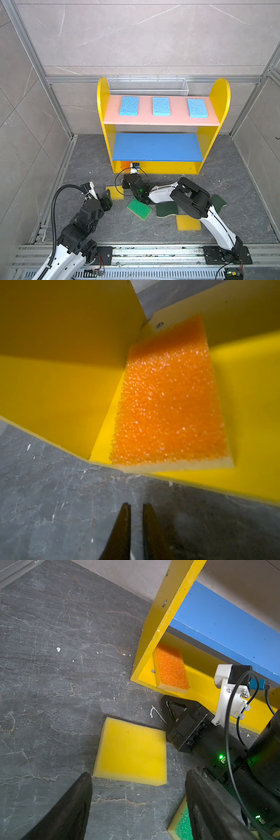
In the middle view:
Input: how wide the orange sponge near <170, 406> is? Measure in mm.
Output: 69
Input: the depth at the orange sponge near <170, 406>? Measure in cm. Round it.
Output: 10
